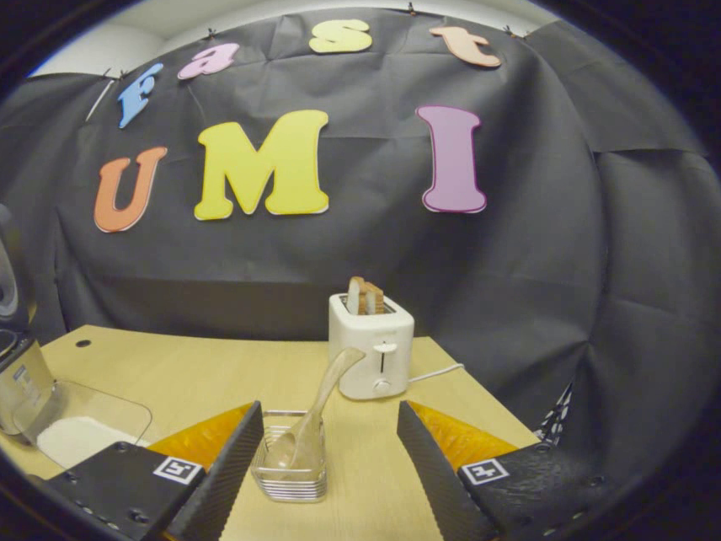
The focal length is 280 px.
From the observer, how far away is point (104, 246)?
1.512ft

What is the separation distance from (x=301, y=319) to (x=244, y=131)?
460 millimetres

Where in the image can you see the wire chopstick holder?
[291,466]

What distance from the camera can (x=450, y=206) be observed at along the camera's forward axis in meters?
0.47

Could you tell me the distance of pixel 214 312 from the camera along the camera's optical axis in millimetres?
503

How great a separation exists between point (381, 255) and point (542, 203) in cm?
37.6

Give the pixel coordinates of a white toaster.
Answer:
(371, 348)

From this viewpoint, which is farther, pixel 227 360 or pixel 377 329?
pixel 227 360

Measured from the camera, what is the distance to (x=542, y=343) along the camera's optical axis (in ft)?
1.56

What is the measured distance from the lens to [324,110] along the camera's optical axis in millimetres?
446

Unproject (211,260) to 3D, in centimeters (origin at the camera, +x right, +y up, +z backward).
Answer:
(-29.5, 2.6, -48.2)

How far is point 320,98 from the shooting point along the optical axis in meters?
0.44

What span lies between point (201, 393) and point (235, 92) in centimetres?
70.7

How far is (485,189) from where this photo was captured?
462mm

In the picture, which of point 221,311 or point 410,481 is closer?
point 410,481

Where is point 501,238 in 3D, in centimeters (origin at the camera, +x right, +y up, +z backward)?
(28.2, 7.6, -48.5)

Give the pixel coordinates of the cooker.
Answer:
(4, 374)

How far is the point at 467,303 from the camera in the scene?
0.53 m

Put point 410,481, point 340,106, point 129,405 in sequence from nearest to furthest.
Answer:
point 410,481
point 129,405
point 340,106

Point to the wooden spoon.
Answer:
(313,415)

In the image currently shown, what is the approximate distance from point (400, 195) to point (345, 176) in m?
0.10
